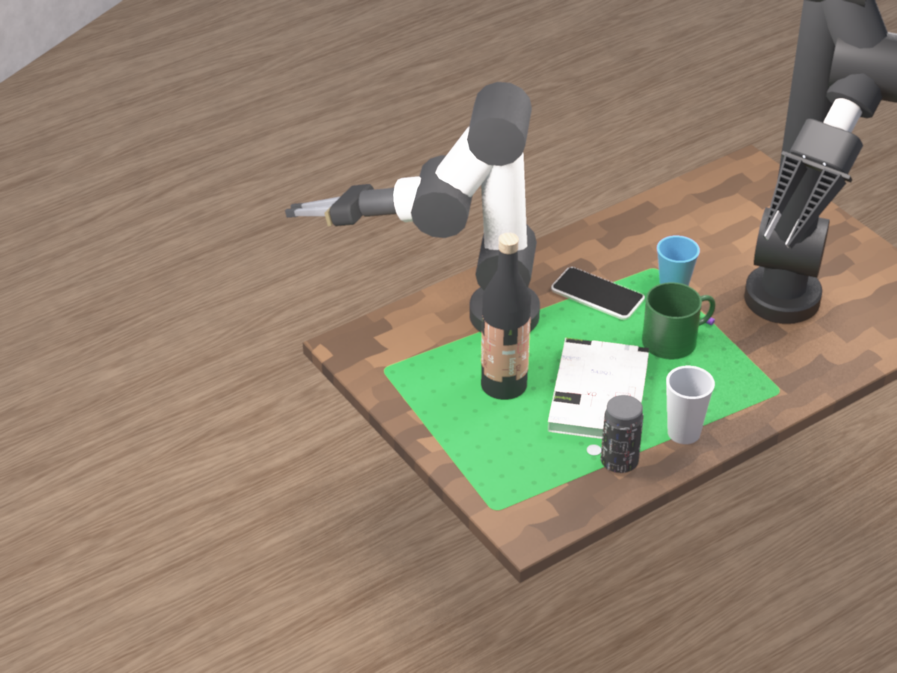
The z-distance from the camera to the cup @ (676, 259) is ten feet.
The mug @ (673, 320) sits ten feet from the camera.
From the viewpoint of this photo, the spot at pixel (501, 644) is eleven feet away.
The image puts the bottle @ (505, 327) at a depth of nine feet.
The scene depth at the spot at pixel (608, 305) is ten feet.
